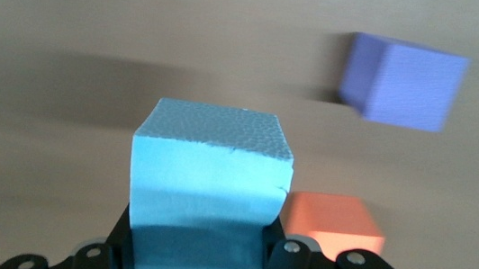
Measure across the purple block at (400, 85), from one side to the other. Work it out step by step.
True size ≈ 6.0 cm
Edge pixels: (391, 124), (411, 45)
Size in the image = √((411 − 391)² + (124 − 45)²) = 81 px
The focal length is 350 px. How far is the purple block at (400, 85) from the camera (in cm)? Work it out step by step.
Distance from the camera = focal length × true size / size in the image = 350 × 6.0 / 81 = 25.9 cm
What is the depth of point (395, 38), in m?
0.302
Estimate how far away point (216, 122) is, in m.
0.144
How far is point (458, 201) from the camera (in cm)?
35.7
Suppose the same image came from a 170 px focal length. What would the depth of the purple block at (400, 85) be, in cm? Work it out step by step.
Distance from the camera = focal length × true size / size in the image = 170 × 6.0 / 81 = 12.6 cm
